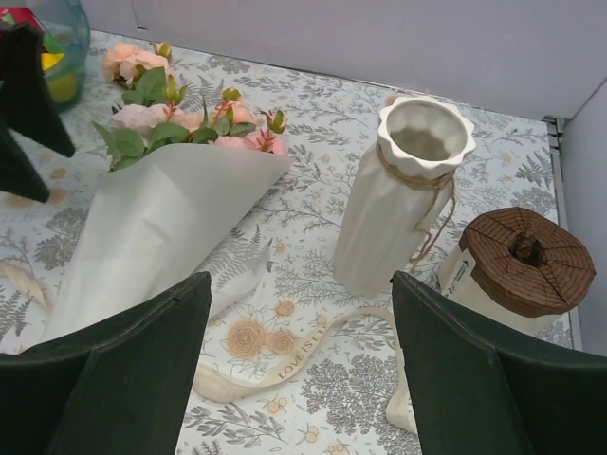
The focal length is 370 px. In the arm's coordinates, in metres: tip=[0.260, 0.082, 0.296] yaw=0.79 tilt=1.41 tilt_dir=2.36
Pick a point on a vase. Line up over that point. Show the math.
Vase: pixel (403, 189)
Spot straight below the gripper: (292, 387)
Error right in the picture ≈ 0.077 m
Error up in the picture ≈ 0.107 m
Picture right, in the arm's axes = (cos(yaw), sin(yaw)) = (cos(0.79), sin(0.79)) = (0.704, 0.710)
Picture up, in the arm's axes = (-sin(yaw), cos(yaw)) = (-0.710, 0.704)
Move = error right × picture right + error up × picture up = 0.077 × (0.704, 0.710) + 0.107 × (-0.710, 0.704) = (-0.022, 0.130) m
Target = tip + move = (0.260, 0.082) + (-0.022, 0.130) = (0.238, 0.212) m
Distance to move = √((-0.022)² + 0.130²) = 0.132 m
Already lined up (within 0.02 m)? 0.132 ≥ 0.02, so no
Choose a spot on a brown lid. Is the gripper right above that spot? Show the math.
Brown lid: pixel (534, 267)
Spot straight below the gripper: (292, 387)
Error right in the picture ≈ 0.226 m
Error up in the picture ≈ 0.092 m
Picture right, in the arm's axes = (cos(yaw), sin(yaw)) = (cos(0.79), sin(0.79)) = (0.704, 0.710)
Picture up, in the arm's axes = (-sin(yaw), cos(yaw)) = (-0.710, 0.704)
Move = error right × picture right + error up × picture up = 0.226 × (0.704, 0.710) + 0.092 × (-0.710, 0.704) = (0.094, 0.225) m
Target = tip + move = (0.260, 0.082) + (0.094, 0.225) = (0.354, 0.307) m
Distance to move = √(0.094² + 0.225²) = 0.244 m
Lined up (within 0.02 m)? 0.244 ≥ 0.02, so no
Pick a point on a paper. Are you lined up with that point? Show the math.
Paper: pixel (161, 212)
Spot straight below the gripper: (292, 387)
Error right in the picture ≈ -0.139 m
Error up in the picture ≈ 0.153 m
Picture right, in the arm's axes = (cos(yaw), sin(yaw)) = (cos(0.79), sin(0.79)) = (0.704, 0.710)
Picture up, in the arm's axes = (-sin(yaw), cos(yaw)) = (-0.710, 0.704)
Move = error right × picture right + error up × picture up = -0.139 × (0.704, 0.710) + 0.153 × (-0.710, 0.704) = (-0.206, 0.009) m
Target = tip + move = (0.260, 0.082) + (-0.206, 0.009) = (0.054, 0.091) m
Distance to move = √((-0.206)² + 0.009²) = 0.206 m
Lined up (within 0.02 m)? 0.206 ≥ 0.02, so no
